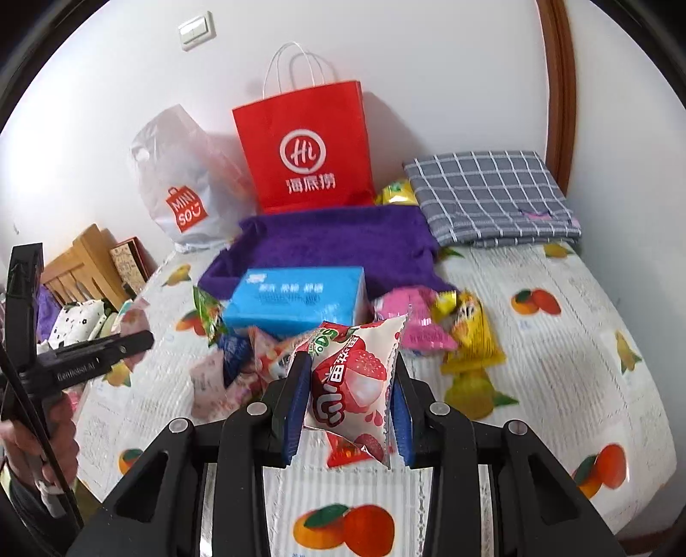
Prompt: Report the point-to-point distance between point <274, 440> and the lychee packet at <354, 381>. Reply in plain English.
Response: The actual distance between point <274, 440> and the lychee packet at <354, 381> is close to 4.2 centimetres.

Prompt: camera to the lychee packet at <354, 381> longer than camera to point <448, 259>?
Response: No.

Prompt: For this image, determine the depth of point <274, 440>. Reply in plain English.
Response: The estimated depth of point <274, 440> from the camera is 6.6 centimetres.

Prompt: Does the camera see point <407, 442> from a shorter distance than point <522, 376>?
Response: Yes.

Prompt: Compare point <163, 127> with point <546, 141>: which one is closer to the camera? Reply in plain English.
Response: When point <163, 127> and point <546, 141> are compared by distance to the camera, the closer is point <163, 127>.

